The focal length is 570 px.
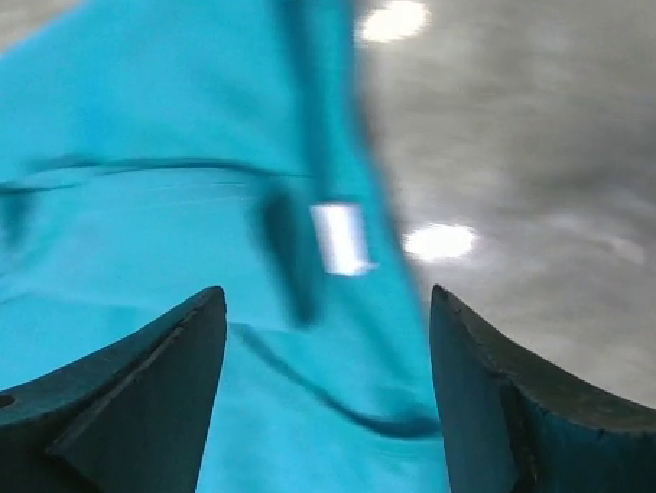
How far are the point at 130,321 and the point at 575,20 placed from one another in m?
0.225

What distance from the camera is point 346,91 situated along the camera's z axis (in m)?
0.191

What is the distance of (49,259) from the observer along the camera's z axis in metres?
0.257

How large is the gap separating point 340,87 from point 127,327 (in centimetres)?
16.1

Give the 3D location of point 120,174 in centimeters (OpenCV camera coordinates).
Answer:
(-8.2, -2.9, 22.7)

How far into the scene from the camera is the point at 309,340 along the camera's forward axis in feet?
0.770

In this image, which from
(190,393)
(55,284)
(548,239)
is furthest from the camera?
(55,284)

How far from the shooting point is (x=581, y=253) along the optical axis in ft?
0.594

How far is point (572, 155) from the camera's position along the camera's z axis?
0.171 meters

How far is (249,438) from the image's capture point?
10.63 inches

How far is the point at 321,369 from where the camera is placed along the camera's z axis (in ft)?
0.780

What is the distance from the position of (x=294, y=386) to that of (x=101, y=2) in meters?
0.172

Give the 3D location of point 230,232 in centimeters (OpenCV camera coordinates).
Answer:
(-3.7, -0.6, 21.5)

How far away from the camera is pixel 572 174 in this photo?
17.3 centimetres

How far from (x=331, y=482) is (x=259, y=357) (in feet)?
0.221

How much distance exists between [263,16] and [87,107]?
0.302 feet

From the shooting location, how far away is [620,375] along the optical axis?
0.190 metres

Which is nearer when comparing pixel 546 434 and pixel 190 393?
pixel 546 434

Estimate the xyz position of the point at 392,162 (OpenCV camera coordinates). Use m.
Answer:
(0.022, -0.029, 0.195)

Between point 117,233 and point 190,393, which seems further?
point 117,233

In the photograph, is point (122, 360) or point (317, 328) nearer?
point (122, 360)

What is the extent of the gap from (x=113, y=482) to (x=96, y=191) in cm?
17.7

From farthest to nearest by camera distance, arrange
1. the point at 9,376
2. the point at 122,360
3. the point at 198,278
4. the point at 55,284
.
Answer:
the point at 9,376, the point at 55,284, the point at 198,278, the point at 122,360
